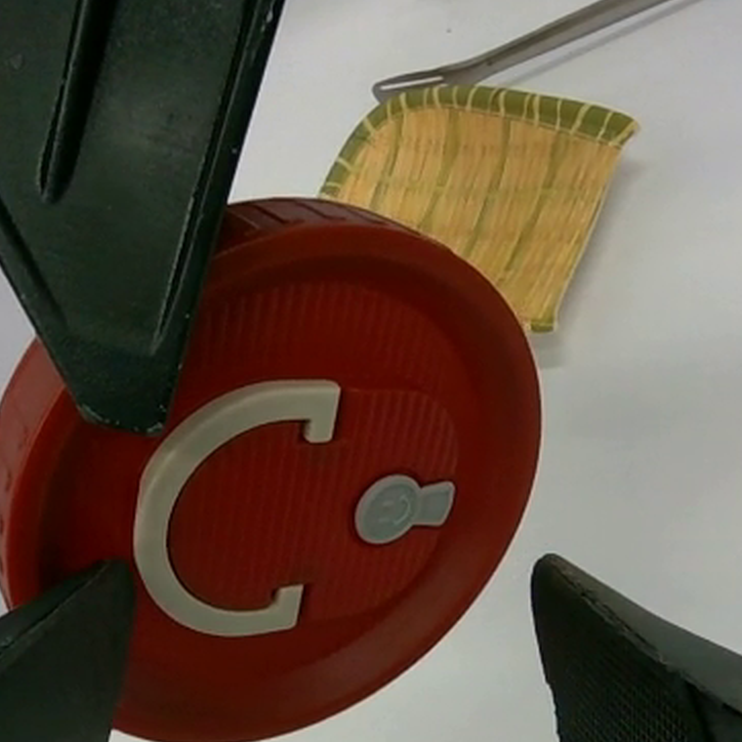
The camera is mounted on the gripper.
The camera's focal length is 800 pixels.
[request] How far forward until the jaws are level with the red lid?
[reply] 1.7 centimeters
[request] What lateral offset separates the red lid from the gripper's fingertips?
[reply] 0.1 centimeters to the left
